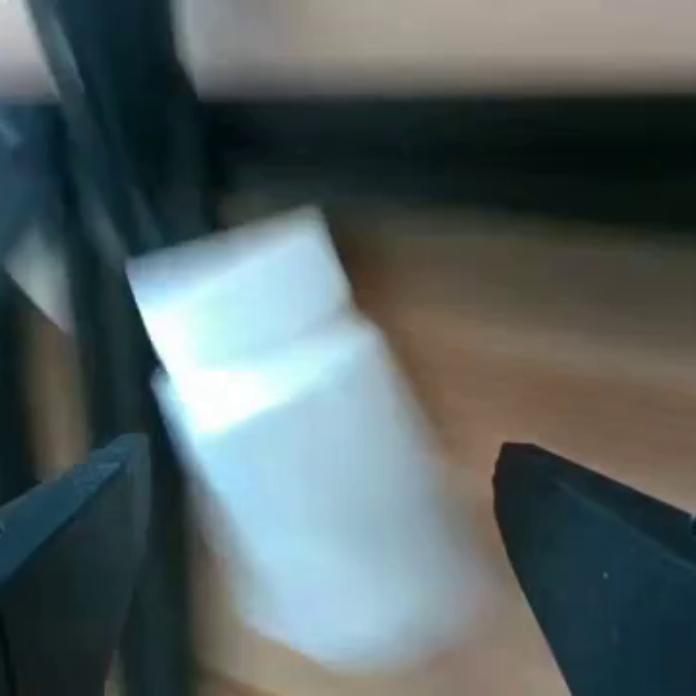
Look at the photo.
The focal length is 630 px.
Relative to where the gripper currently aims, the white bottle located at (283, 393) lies 7mm to the left and 11mm up.
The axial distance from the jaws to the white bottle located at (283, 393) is 6mm.
